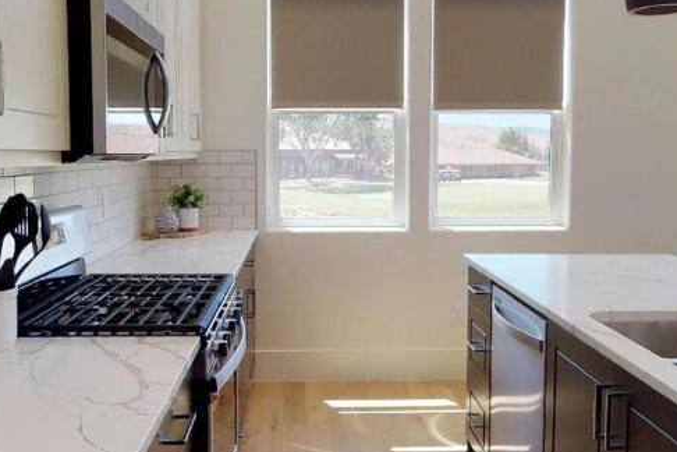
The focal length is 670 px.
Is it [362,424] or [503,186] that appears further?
[503,186]

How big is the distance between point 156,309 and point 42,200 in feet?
2.12

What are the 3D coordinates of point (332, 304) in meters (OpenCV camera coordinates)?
(-0.04, 0.46, 3.96)

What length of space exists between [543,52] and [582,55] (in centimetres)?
22

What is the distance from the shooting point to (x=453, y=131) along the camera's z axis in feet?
13.1

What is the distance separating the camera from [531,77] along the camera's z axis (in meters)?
3.91

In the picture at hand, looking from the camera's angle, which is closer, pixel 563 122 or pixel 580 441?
pixel 580 441

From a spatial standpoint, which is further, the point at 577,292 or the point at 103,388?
the point at 577,292

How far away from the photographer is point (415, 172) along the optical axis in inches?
154

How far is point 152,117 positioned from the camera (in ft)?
6.49

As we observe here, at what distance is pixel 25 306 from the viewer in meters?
1.85

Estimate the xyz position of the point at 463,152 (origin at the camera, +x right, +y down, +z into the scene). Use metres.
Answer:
(0.75, -0.45, 4.03)

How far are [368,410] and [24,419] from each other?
260cm

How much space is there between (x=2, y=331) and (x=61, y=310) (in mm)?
325

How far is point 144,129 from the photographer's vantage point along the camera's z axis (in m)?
1.97

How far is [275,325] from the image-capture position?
3.95 meters

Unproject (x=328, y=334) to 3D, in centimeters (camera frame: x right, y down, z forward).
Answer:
(-7, 63, 397)

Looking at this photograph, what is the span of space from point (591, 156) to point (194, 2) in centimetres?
242

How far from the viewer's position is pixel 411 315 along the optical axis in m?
3.99

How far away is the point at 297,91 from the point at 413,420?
191 cm

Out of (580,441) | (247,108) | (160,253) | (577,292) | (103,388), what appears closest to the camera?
(103,388)

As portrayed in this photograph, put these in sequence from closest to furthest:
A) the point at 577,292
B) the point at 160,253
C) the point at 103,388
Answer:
the point at 103,388 < the point at 577,292 < the point at 160,253

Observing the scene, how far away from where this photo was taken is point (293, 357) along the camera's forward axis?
3.96 meters
